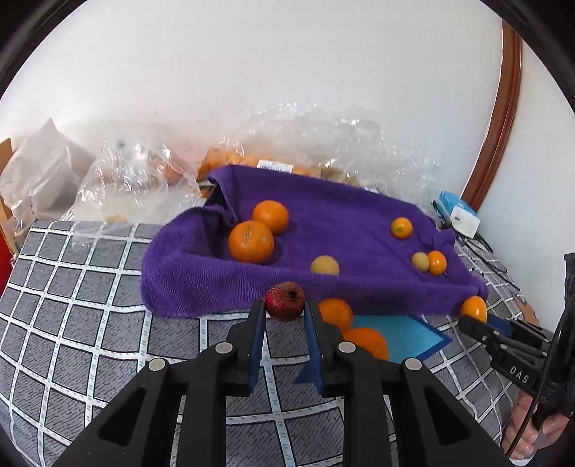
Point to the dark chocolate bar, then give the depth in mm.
Dark chocolate bar not visible
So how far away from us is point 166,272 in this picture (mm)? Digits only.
134
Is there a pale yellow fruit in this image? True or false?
True
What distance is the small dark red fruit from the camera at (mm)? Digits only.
113
